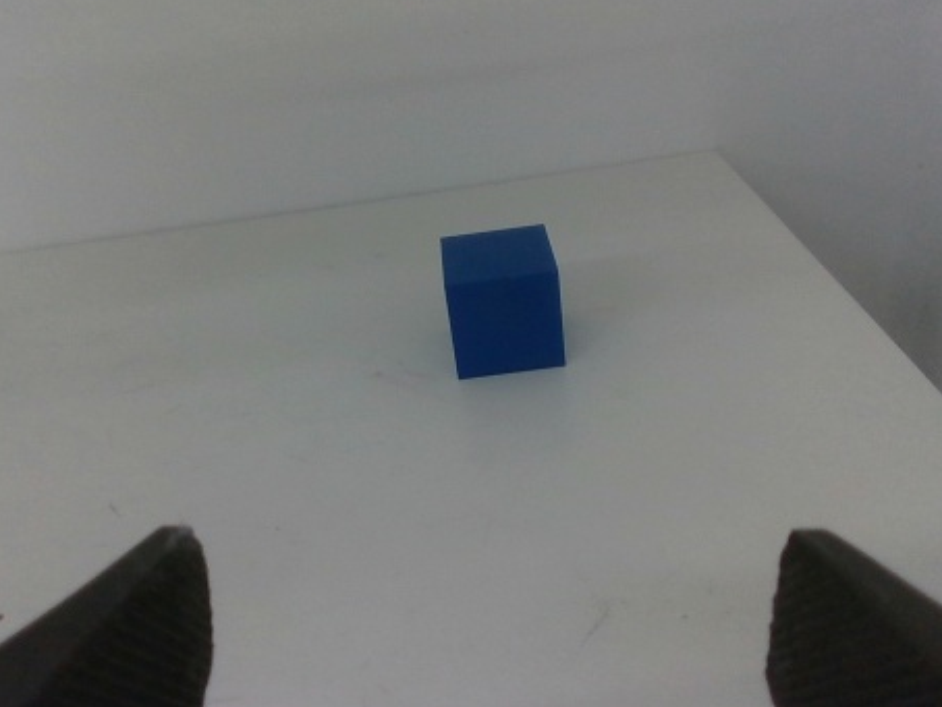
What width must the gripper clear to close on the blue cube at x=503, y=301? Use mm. The width across the blue cube at x=503, y=301 works out to 50mm.
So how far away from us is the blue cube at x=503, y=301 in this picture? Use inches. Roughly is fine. The camera is separated from the blue cube at x=503, y=301 by 16in.
